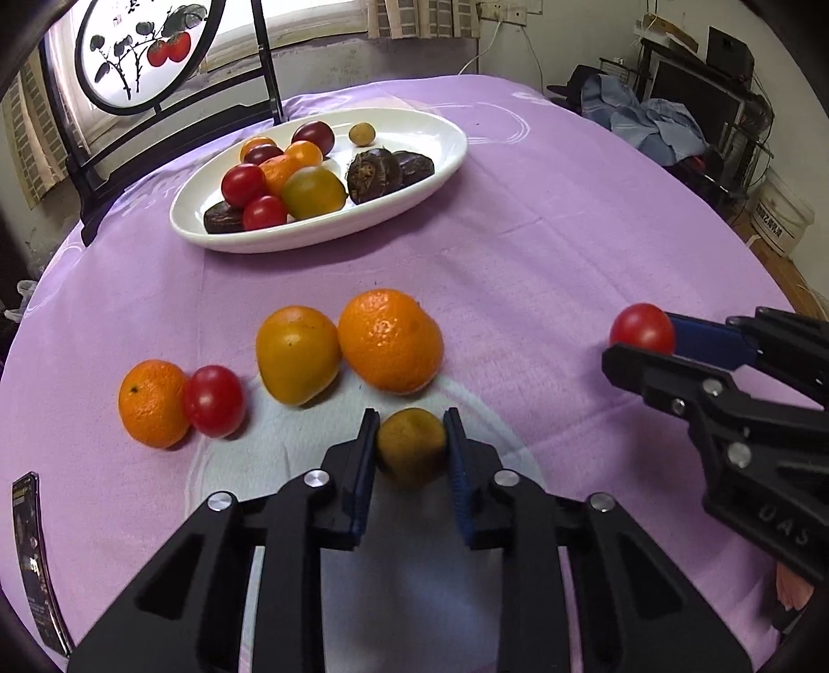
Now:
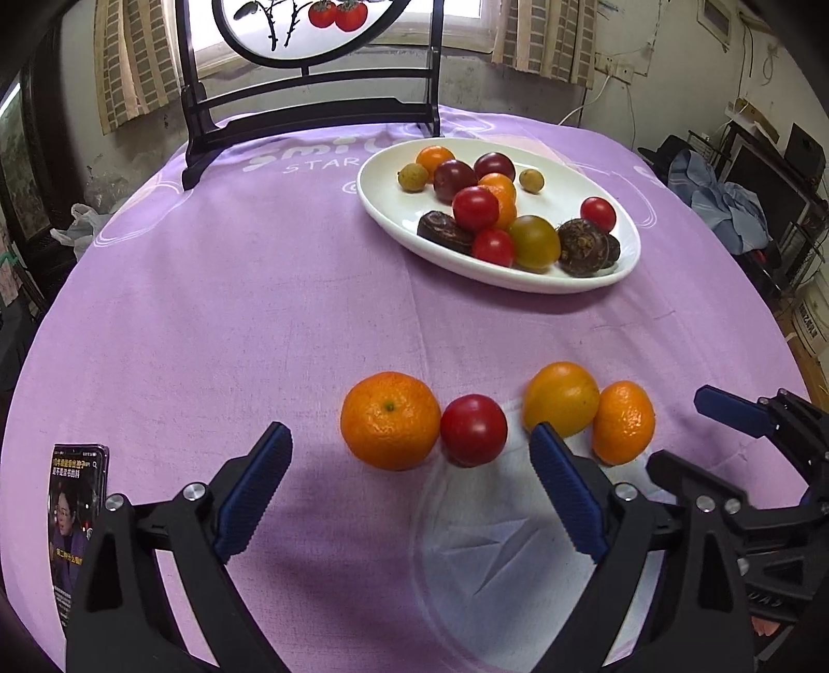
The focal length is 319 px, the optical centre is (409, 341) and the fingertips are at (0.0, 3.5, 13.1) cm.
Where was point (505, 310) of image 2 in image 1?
[290, 272]
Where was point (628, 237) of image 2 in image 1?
[452, 152]
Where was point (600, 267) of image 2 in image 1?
[389, 191]
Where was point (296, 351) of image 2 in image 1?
[123, 363]
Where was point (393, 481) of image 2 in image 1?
[173, 459]
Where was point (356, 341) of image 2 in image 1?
[159, 342]
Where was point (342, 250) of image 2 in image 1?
[168, 264]
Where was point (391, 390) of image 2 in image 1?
[138, 374]
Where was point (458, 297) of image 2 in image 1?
[245, 275]
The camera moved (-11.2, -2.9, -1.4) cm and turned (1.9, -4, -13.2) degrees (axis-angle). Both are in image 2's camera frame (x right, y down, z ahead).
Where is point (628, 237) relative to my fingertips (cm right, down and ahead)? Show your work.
Match in image 1: (452, 152)
Lens distortion: too large to triangulate
Depth by eye ≈ 22.0 cm
Right of the camera ≈ 19.2 cm
Down from the camera ≈ -9.0 cm
From the fingertips = (right, down, depth) - fingertips = (19.2, -9.0, 22.0) - (0.0, 3.5, 13.1) = (19.2, -12.5, 8.9) cm
Between the fingers? no
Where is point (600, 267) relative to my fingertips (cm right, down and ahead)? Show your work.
Match in image 1: (389, 191)
Lens distortion: too large to triangulate
Depth by eye ≈ 19.0 cm
Right of the camera ≈ 13.3 cm
Down from the camera ≈ -5.1 cm
From the fingertips = (right, down, depth) - fingertips = (13.3, -5.1, 19.0) - (0.0, 3.5, 13.1) = (13.3, -8.6, 5.9) cm
Between the fingers? no
